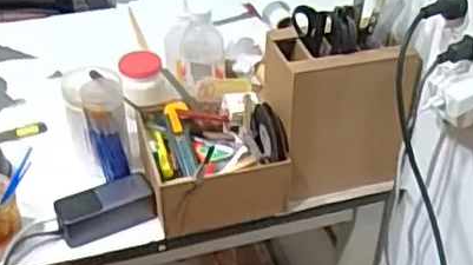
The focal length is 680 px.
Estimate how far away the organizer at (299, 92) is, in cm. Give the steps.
Edges: (140, 159), (395, 92)
Real span ≈ 37.9 cm
Apparent span = sqrt((395 - 140)^2 + (159 - 92)^2) = 264 px
Depth = focal length * real span / apparent span = 680 * 37.9 / 264 = 97.6 cm
